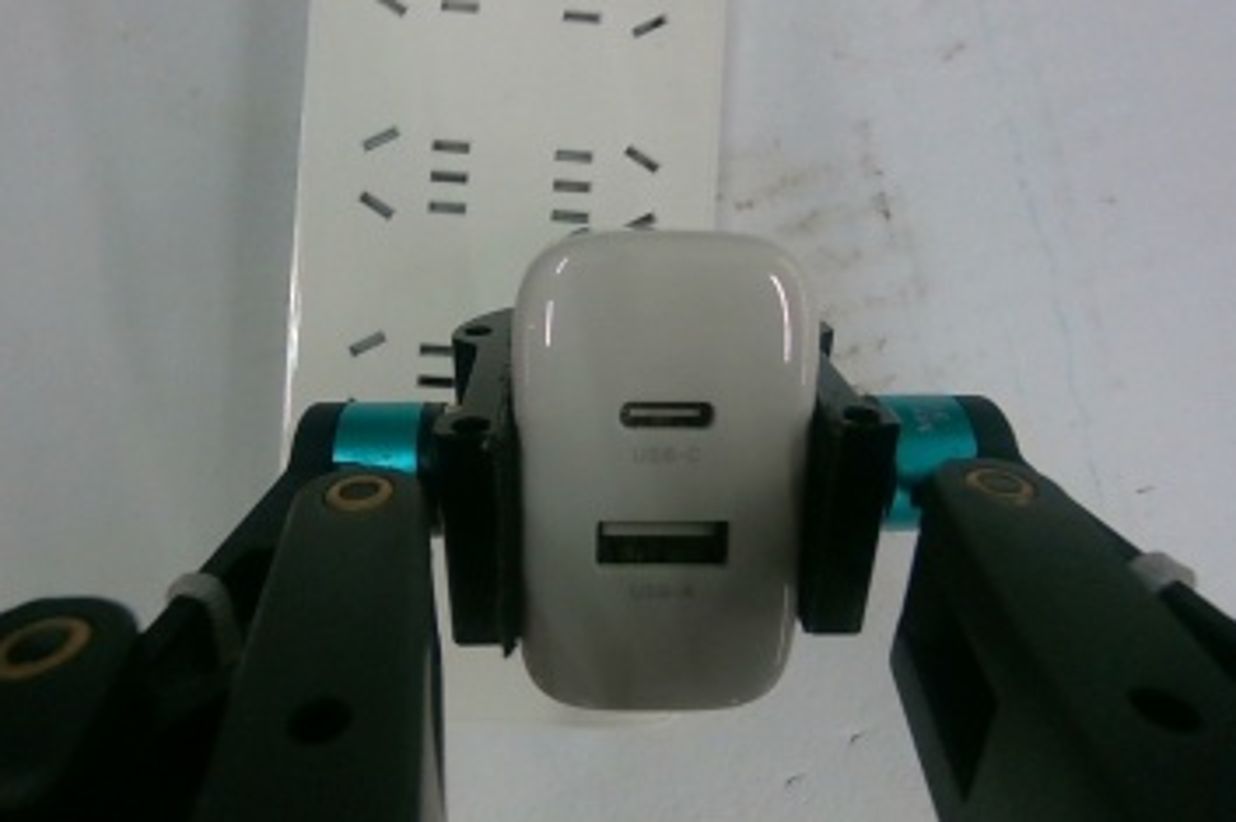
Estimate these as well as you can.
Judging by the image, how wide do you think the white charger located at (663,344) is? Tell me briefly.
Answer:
The true width of the white charger located at (663,344) is 3.4 cm.
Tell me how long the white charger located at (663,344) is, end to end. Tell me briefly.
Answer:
In real life, the white charger located at (663,344) is about 6.0 cm long.
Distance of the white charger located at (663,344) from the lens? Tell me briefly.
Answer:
Along the camera's viewing axis, the white charger located at (663,344) is 8.9 cm out.
